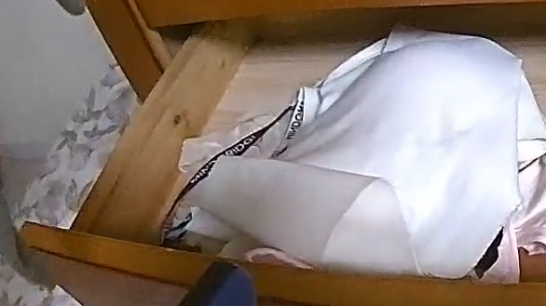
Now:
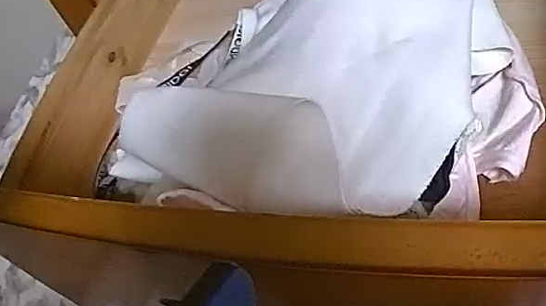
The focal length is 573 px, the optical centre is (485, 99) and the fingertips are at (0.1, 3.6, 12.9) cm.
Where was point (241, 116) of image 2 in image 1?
[318, 189]
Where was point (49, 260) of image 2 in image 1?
[124, 301]
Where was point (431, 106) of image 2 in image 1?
[487, 190]
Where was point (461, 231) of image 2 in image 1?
[502, 290]
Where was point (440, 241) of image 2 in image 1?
[481, 297]
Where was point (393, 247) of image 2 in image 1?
[440, 301]
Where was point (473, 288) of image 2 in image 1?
out of view
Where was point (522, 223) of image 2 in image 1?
out of view
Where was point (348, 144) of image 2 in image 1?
[416, 219]
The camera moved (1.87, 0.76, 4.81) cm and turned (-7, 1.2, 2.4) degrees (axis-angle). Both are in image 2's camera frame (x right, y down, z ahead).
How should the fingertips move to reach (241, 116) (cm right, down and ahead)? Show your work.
Match in image 1: (318, 189)
Lens distortion: too large to triangulate
Depth by eye ~ 22.9 cm
Right of the camera ~ -10.4 cm
Down from the camera ~ 0.8 cm
Offset = (right, down, depth) - fingertips = (-10.4, 0.8, 22.9) - (0.1, 3.6, 12.9) = (-10.5, -2.8, 10.0) cm
Between the fingers? no
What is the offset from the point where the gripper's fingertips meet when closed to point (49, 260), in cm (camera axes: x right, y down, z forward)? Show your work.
Match in image 1: (124, 301)
Lens distortion: too large to triangulate
Depth by eye ~ 22.3 cm
Right of the camera ~ -22.5 cm
Down from the camera ~ 8.3 cm
Offset = (right, down, depth) - fingertips = (-22.5, 8.3, 22.3) - (0.1, 3.6, 12.9) = (-22.6, 4.7, 9.4) cm
Between the fingers? no
